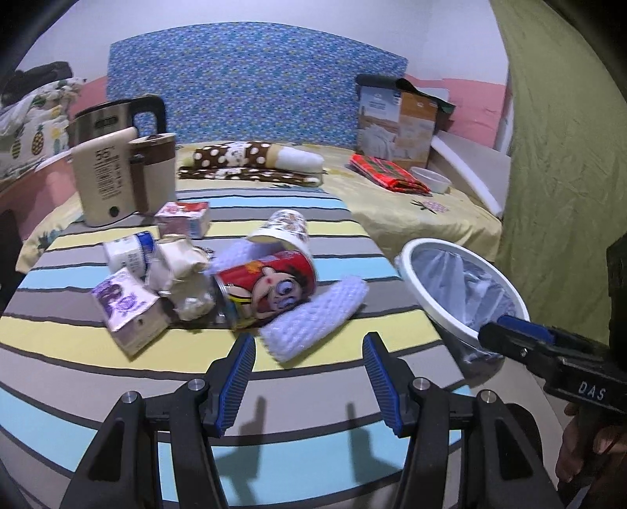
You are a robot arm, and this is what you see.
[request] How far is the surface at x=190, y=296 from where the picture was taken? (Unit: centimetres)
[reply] Roughly 17.5 cm.
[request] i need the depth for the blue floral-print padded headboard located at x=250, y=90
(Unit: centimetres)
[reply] Roughly 105.3 cm.
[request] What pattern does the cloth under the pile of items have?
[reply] It has stripes in grey, yellow, light blue and dark tones.
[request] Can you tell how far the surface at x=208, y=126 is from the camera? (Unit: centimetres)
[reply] Roughly 111.5 cm.
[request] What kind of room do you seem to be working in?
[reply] A bedroom
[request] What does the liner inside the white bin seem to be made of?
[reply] It seems to be made of thin, translucent plastic.
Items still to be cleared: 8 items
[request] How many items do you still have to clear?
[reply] 8 items
